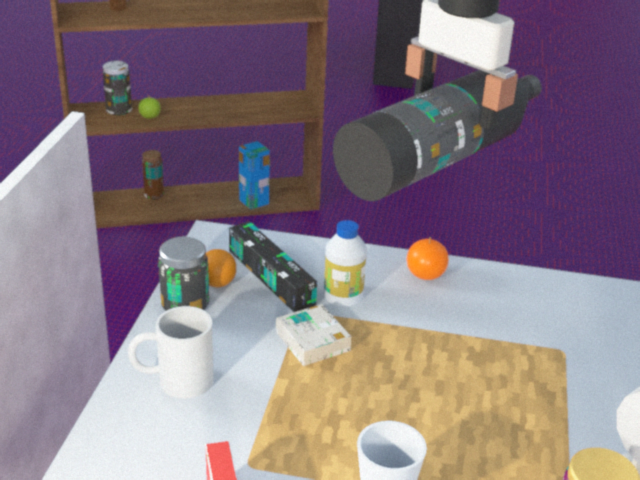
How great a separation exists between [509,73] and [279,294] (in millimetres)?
513

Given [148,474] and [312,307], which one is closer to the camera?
[148,474]

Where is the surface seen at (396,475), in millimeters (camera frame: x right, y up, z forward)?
(80, -248, 1009)

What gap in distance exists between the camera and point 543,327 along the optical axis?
1362 millimetres

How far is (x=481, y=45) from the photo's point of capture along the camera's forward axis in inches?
40.46

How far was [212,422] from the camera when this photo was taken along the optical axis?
1.18 metres

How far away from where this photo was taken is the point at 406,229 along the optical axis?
9.618 feet

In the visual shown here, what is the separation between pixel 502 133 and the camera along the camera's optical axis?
3.694 feet

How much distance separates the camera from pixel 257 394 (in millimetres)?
1221

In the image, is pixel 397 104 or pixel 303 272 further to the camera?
pixel 303 272

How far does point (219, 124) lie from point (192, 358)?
167.4cm

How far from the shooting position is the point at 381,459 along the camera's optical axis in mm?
1084

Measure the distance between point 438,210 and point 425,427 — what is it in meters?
1.90

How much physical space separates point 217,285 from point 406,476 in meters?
0.48

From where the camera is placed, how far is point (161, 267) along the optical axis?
1316mm

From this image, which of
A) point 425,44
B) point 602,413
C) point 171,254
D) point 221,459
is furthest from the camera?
point 171,254

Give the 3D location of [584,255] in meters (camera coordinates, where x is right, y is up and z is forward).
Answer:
(0.785, -0.046, 2.846)

